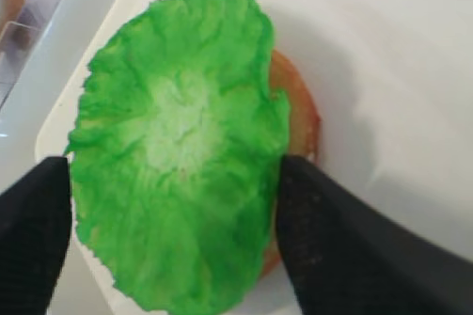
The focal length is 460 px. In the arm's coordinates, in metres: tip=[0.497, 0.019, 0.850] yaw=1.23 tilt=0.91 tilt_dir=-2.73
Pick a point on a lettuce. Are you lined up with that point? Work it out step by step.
Lettuce: pixel (221, 125)
Where the gripper would land if it went straight down: (211, 217)
Error right in the image ~ 0.002 m
Error up in the image ~ 0.026 m
Image right, in the arm's axes = (cos(yaw), sin(yaw)) = (cos(1.23), sin(1.23)) = (0.334, 0.942)
Image up, in the arm's axes = (-sin(yaw), cos(yaw)) = (-0.942, 0.334)
Move = error right * image right + error up * image up = 0.002 * (0.334, 0.942) + 0.026 * (-0.942, 0.334) = (-0.024, 0.011) m
Target = tip + move = (0.497, 0.019) + (-0.024, 0.011) = (0.473, 0.030) m
Distance to move = sqrt((-0.024)**2 + 0.011**2) = 0.026 m
Lined up (within 0.02 m)? 0.026 >= 0.02, so no
